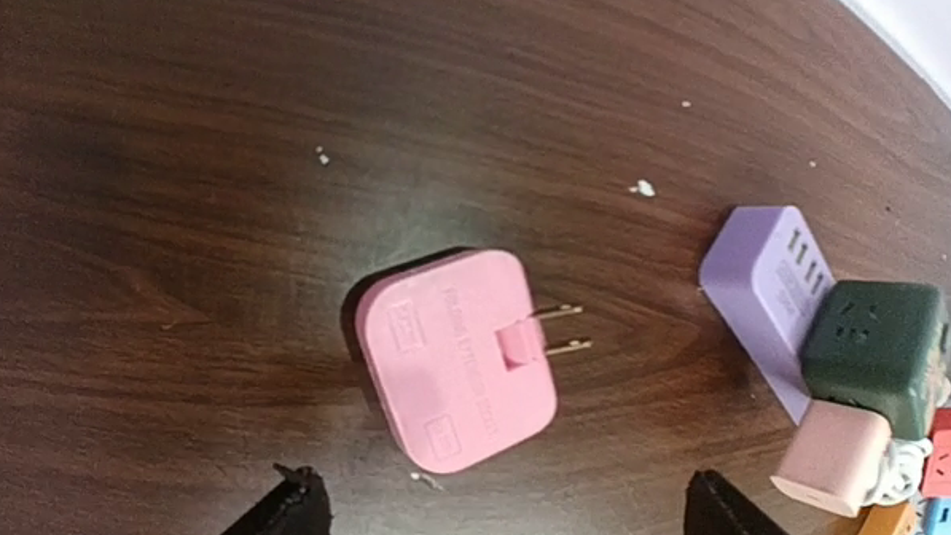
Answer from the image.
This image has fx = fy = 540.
Query: Find the depth of the dark green cube plug.
Result: 18.4 cm
Query: If you want to line up with the dark green cube plug, is it a left or a right move?
Result: right
